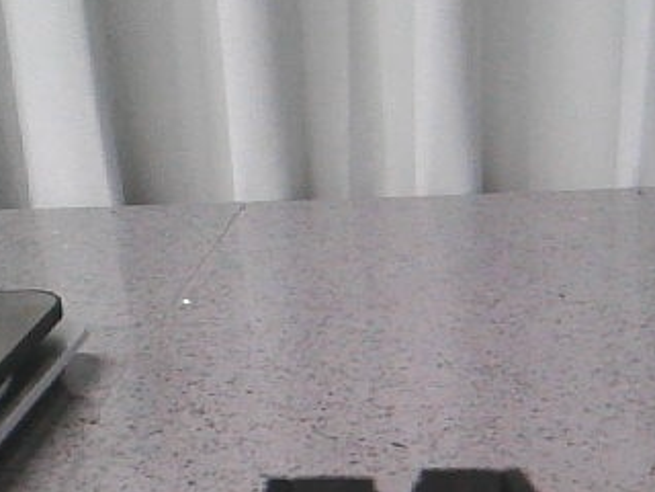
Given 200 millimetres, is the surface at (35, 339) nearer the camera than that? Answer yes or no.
no

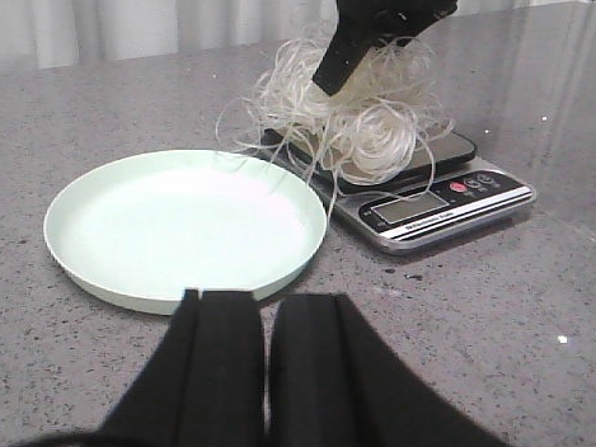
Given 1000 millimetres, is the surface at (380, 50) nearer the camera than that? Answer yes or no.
yes

